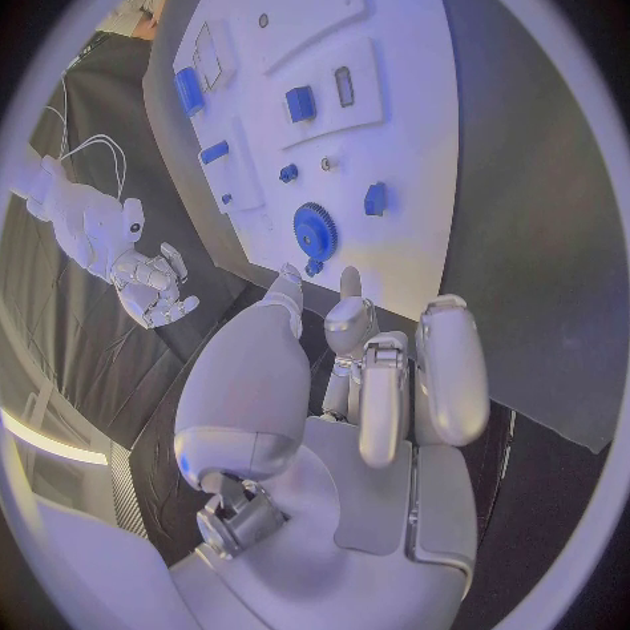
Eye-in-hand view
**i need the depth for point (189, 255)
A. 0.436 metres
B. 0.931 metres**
B. 0.931 metres

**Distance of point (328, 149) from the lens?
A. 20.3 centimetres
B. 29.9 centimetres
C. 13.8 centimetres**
C. 13.8 centimetres

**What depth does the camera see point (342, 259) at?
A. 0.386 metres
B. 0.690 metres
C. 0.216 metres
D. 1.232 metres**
C. 0.216 metres

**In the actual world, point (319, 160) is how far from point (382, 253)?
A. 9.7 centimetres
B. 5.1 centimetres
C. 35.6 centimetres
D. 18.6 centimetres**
A. 9.7 centimetres

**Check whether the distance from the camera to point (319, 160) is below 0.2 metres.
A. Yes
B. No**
A. Yes

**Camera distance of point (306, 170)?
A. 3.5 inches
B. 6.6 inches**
B. 6.6 inches

